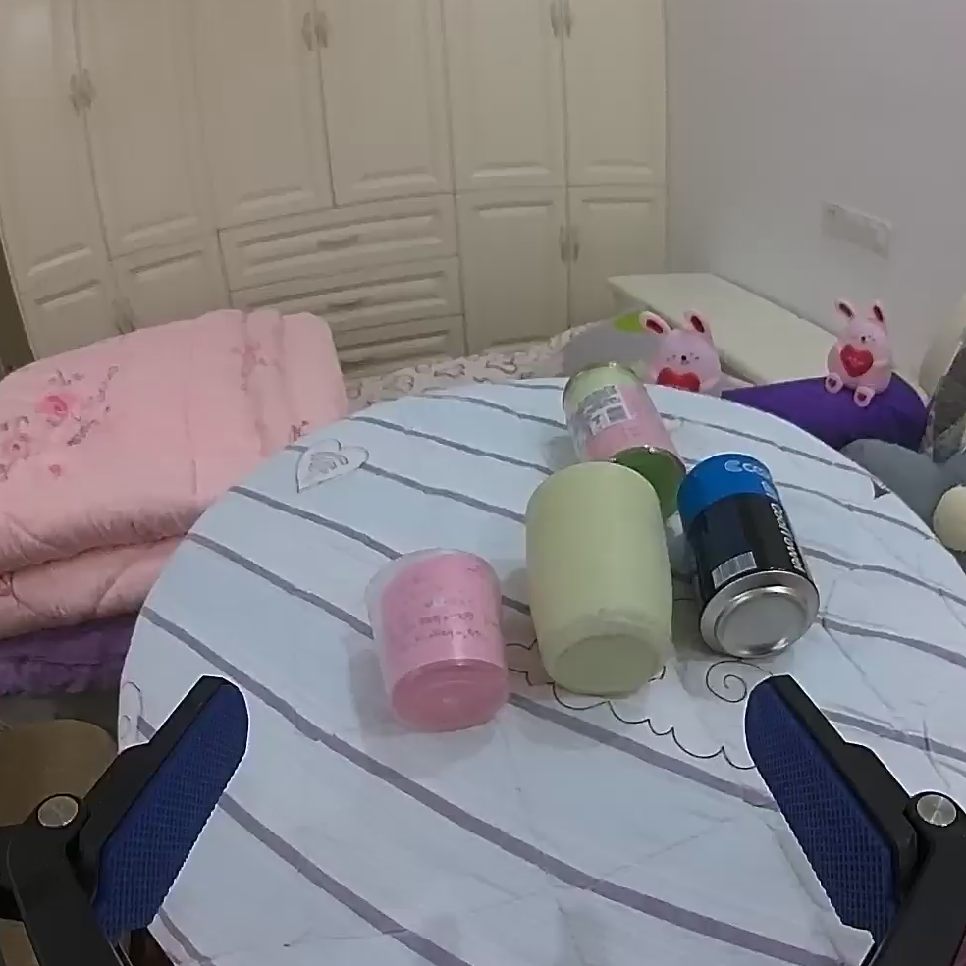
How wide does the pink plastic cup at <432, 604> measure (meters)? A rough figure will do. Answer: About 0.06 m.
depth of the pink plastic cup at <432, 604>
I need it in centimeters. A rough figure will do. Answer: About 27 cm.
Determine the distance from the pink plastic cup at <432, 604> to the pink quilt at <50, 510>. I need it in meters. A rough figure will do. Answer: About 0.77 m.
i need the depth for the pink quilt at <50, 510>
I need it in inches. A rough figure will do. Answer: About 28 in.
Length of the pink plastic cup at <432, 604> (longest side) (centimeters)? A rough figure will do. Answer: About 9 cm.
